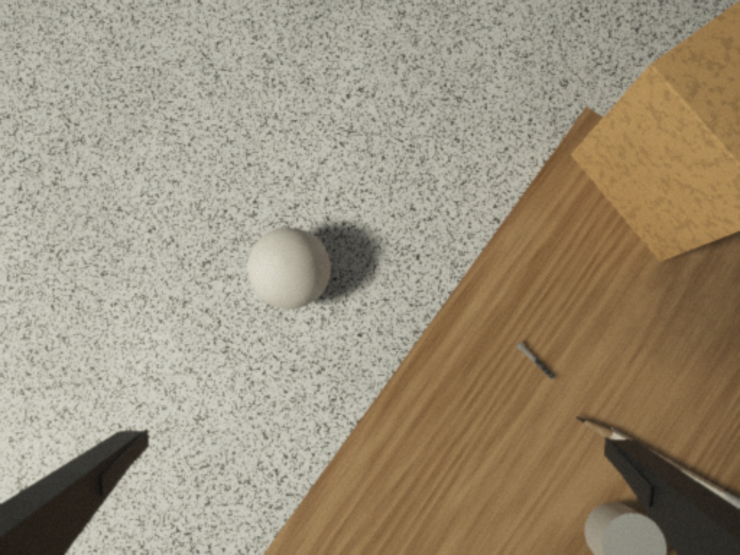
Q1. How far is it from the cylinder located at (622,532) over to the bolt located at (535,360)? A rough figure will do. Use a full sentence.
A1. From the cylinder located at (622,532) to the bolt located at (535,360) it is 9 centimetres.

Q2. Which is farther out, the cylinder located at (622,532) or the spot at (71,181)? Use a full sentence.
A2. In terms of distance to the camera, between the cylinder located at (622,532) and the spot at (71,181) the larger belongs to the spot at (71,181).

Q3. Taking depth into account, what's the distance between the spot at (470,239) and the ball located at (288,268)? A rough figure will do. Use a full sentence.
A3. Taking depth into account, the spot at (470,239) and the ball located at (288,268) are 11 centimetres apart.

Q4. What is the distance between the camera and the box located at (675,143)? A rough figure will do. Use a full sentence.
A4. The image puts the box located at (675,143) at a depth of 24 centimetres.

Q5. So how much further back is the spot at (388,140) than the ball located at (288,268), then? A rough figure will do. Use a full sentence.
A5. The camera's distance to the spot at (388,140) is greater than its distance to the ball located at (288,268) by 5 centimetres.

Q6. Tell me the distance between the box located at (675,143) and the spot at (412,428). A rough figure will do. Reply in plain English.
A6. Straight-line distance, the box located at (675,143) to the spot at (412,428): 18 centimetres.

